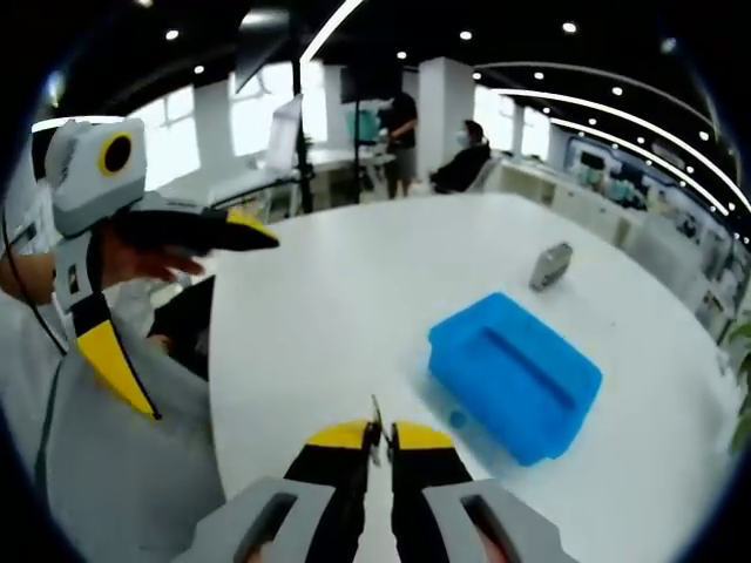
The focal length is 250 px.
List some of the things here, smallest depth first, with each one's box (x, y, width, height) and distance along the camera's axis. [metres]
- blue plastic tray: [429, 293, 173, 173], 0.231 m
- white chair: [466, 158, 34, 36], 1.699 m

